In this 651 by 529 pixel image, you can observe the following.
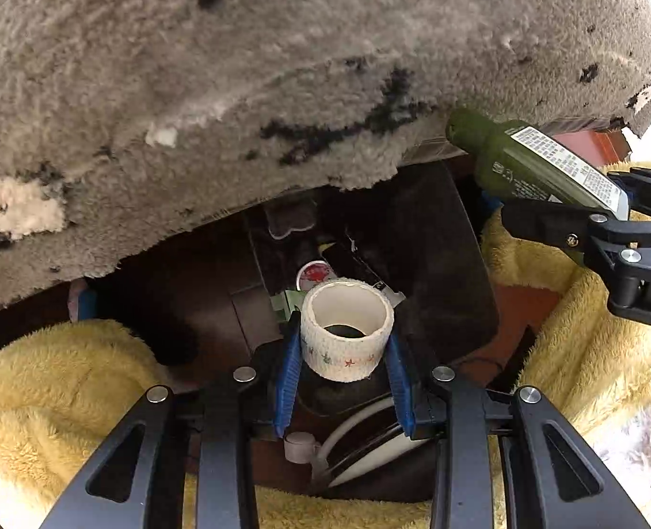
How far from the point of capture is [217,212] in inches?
7.10

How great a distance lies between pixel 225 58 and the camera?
0.07 m

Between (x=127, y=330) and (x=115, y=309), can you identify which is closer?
(x=127, y=330)

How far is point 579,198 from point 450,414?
9.8 cm

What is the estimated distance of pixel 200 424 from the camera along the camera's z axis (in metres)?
0.07

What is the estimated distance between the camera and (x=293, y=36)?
0.238ft

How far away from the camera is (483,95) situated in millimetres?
131

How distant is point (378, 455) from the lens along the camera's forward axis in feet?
0.83

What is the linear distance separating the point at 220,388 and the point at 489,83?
185 millimetres

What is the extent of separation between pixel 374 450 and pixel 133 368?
255 millimetres

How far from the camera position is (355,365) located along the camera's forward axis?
0.323 ft

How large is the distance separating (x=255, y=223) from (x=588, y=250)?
23.1 centimetres

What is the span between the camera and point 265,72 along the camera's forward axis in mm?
84

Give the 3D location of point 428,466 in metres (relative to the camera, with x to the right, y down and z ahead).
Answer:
(0.095, 0.199, 0.223)

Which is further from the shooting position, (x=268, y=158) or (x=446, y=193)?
(x=446, y=193)

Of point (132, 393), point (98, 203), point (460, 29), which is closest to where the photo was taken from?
point (460, 29)

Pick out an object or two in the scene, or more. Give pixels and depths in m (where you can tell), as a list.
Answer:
- fluffy yellow blanket (58, 391)
- dark bin (445, 243)
- small red-and-white lid (315, 274)
- shaggy grey rug (297, 57): 0.083 m

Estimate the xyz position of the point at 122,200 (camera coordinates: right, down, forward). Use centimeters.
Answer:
(-9.6, -2.8, 11.2)
